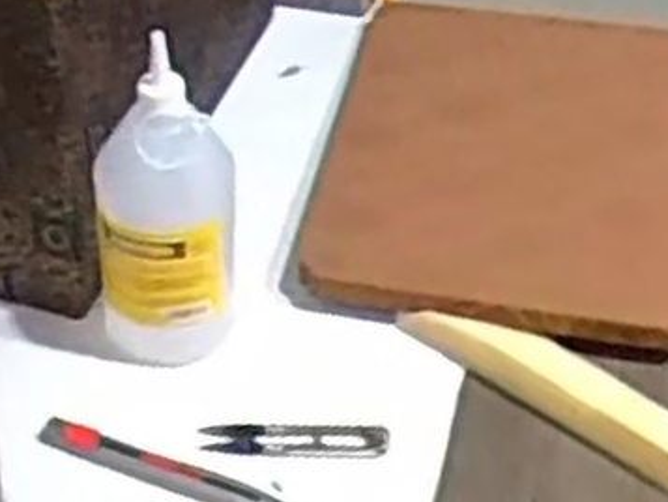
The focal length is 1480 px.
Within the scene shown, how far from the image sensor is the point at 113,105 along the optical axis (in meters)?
0.81

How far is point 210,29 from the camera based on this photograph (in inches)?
40.11

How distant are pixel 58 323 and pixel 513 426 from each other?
27.3cm

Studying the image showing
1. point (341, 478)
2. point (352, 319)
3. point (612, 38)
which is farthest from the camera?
point (612, 38)

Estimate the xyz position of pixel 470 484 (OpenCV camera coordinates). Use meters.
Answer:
(0.071, 0.122, 0.791)

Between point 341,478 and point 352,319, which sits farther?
point 352,319

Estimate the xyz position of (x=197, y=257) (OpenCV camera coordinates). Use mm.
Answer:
(-74, 4, 800)

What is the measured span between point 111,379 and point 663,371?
12.13 inches

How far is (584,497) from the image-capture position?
2.579 ft

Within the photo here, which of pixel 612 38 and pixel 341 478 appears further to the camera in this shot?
pixel 612 38

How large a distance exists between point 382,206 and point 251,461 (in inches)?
7.94

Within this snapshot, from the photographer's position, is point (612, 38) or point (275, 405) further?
point (612, 38)

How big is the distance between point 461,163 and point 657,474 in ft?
0.89

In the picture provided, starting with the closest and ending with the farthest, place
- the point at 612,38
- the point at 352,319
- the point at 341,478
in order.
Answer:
the point at 341,478, the point at 352,319, the point at 612,38

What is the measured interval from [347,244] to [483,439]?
142 mm

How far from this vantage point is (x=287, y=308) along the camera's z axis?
90.2 centimetres

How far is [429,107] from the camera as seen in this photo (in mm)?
1039

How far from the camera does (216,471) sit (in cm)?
78.8

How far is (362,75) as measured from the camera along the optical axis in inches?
41.57

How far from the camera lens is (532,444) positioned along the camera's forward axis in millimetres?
815

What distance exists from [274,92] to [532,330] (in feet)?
1.04

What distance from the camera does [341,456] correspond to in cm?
80.1

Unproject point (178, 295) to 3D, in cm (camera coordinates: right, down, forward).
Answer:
(-8.6, 2.4, 81.6)
